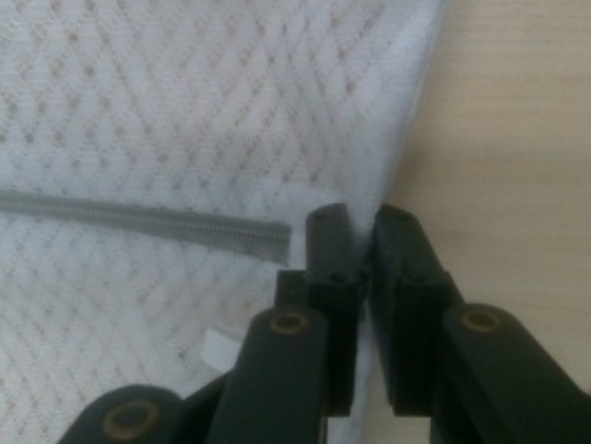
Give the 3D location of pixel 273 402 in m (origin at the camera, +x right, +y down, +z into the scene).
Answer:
(-0.003, 0.021, 0.057)

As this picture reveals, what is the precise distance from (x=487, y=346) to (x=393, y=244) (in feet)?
0.090

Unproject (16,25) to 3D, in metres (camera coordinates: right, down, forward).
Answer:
(-0.076, -0.054, 0.133)

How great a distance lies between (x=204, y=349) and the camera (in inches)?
5.61

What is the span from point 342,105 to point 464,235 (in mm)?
57

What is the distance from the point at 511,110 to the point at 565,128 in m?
0.015

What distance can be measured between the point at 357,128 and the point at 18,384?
0.456 feet

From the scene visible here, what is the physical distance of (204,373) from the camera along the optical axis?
146 millimetres

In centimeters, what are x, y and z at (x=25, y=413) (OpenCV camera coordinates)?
(-8.9, 6.3, 16.4)

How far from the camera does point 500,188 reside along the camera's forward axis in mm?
132

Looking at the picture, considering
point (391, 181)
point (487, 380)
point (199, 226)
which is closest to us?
point (487, 380)

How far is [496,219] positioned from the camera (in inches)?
5.31

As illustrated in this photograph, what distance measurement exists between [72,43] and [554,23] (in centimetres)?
12.2

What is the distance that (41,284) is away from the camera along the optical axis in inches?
5.81

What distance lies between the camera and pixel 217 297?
137 millimetres

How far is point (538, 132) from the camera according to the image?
127 mm

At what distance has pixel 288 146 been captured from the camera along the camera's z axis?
11.8 centimetres

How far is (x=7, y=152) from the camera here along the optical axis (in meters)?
0.142

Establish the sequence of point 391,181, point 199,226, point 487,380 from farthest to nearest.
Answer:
point 199,226 → point 391,181 → point 487,380

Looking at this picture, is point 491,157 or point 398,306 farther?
point 491,157

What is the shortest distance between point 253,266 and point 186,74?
52 mm

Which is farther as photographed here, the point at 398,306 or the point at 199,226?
the point at 199,226
